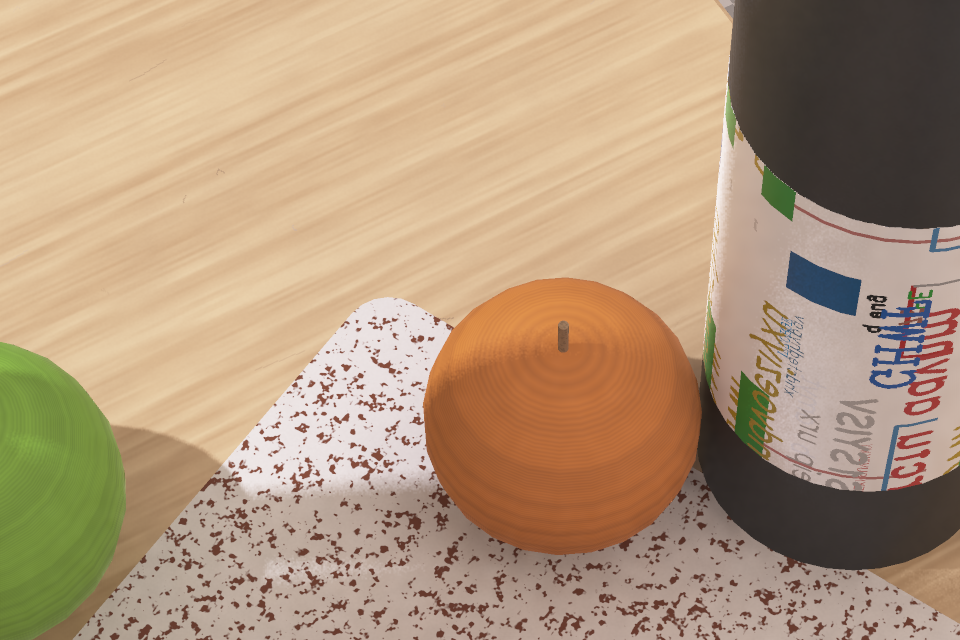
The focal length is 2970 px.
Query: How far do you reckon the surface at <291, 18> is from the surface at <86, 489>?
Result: 19.3 cm
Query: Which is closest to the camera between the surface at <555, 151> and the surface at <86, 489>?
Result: the surface at <86, 489>
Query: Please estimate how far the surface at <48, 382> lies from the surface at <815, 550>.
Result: 19.2 cm
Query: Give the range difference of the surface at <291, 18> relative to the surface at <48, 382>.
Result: 13.5 cm
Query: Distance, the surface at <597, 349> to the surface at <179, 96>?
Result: 17.7 cm
